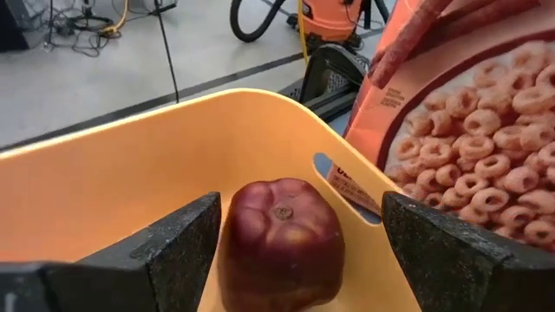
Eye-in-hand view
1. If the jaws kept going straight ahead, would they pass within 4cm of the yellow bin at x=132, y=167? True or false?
false
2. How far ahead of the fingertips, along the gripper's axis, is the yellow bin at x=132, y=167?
0.024m forward.
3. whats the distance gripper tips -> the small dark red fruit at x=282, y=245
0.018m, roughly.
